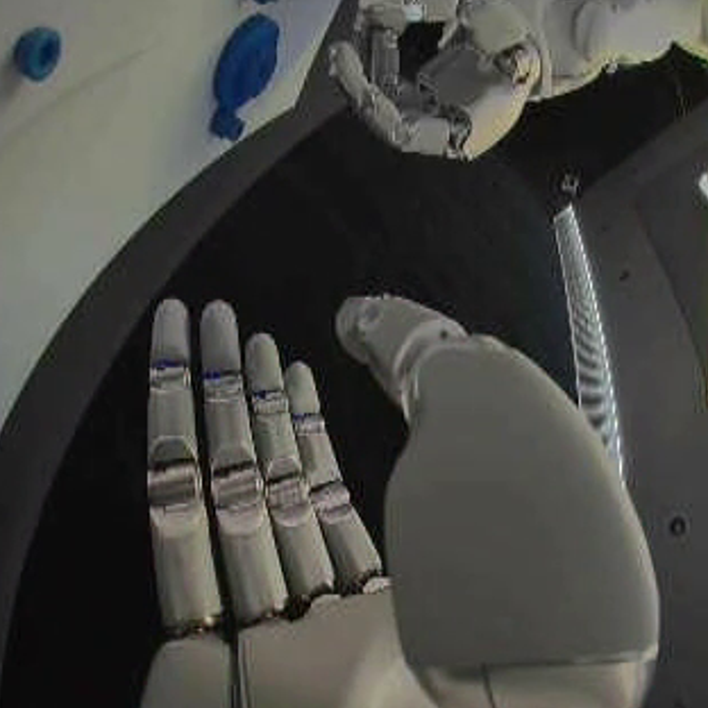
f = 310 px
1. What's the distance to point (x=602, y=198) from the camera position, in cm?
212.9 cm.
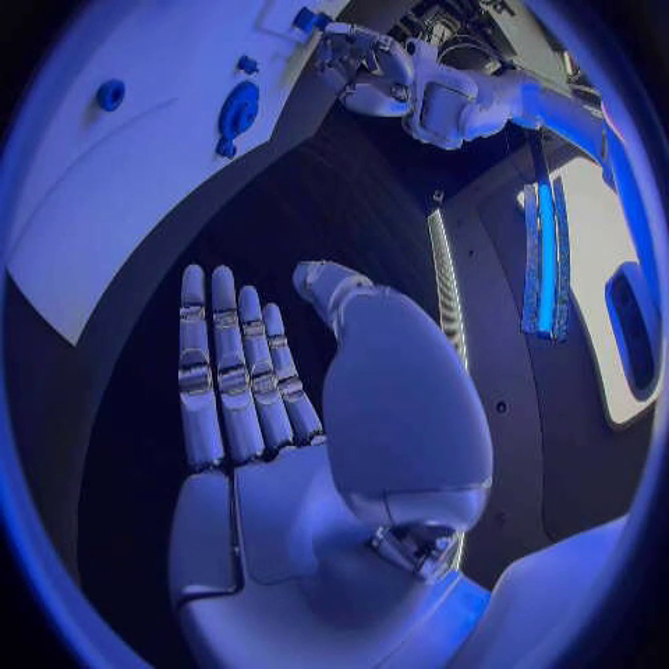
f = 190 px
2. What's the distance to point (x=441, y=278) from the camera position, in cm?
218.4 cm.
